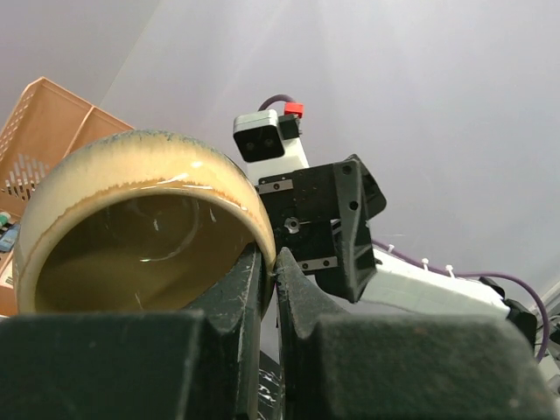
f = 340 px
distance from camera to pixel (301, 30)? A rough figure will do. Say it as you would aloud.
twenty-seven inches

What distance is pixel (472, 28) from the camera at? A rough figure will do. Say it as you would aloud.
twenty-four inches

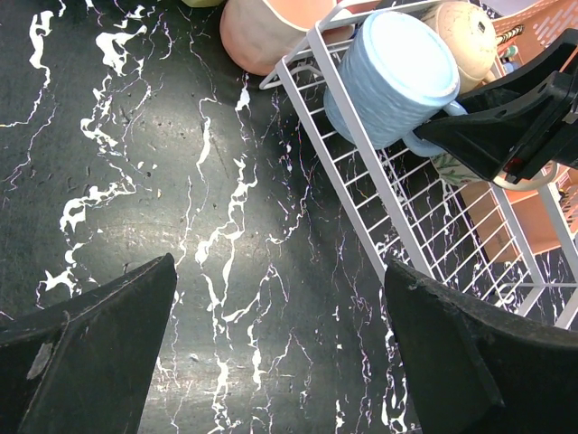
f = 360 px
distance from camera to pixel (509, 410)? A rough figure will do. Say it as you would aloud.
three inches

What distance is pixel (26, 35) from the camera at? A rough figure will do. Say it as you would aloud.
eleven inches

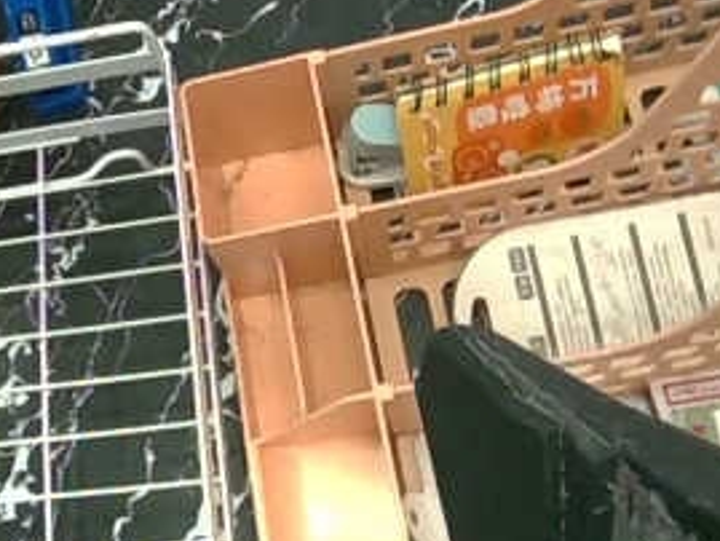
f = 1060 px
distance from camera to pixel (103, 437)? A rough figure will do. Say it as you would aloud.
twenty-one inches

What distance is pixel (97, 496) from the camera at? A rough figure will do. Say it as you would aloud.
twenty inches

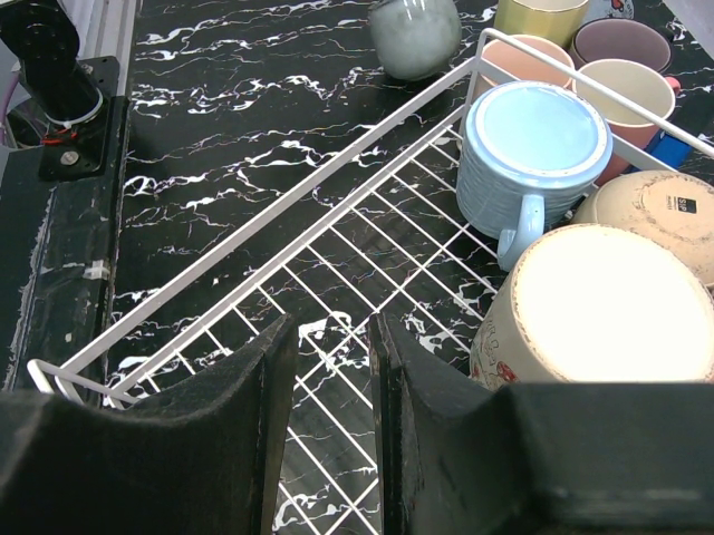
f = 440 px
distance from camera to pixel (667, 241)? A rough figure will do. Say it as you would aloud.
ten inches

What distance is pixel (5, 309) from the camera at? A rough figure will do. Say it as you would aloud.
sixteen inches

